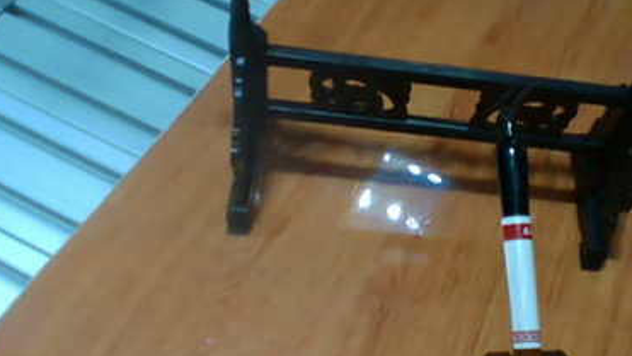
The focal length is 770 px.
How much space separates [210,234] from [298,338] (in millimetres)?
94

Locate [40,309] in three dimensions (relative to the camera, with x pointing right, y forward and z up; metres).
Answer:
(-0.164, 0.481, -0.079)

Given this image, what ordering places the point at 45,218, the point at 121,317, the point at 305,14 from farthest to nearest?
the point at 305,14, the point at 45,218, the point at 121,317

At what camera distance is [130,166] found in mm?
548

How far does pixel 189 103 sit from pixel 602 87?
29.5cm

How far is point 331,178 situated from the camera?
1.792 feet

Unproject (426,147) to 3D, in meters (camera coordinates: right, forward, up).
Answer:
(0.082, 0.566, 0.023)

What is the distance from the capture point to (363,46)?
0.622 meters

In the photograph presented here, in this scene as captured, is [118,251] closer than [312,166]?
Yes

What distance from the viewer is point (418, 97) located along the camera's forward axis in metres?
0.594

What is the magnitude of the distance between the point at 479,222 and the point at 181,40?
0.273m

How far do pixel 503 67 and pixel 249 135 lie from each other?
0.244 m

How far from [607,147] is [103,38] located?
38.4cm

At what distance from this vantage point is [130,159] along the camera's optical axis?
0.552m

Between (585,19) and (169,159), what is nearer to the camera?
(169,159)

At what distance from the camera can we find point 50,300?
485mm

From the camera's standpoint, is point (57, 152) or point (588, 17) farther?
point (588, 17)

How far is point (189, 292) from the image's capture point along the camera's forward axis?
1.613 feet

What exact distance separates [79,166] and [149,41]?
0.407 feet

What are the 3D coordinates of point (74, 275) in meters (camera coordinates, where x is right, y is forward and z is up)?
(-0.149, 0.496, -0.060)

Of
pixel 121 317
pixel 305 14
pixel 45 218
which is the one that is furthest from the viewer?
pixel 305 14

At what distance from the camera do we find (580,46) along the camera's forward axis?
0.637m

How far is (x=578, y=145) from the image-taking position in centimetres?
47.9
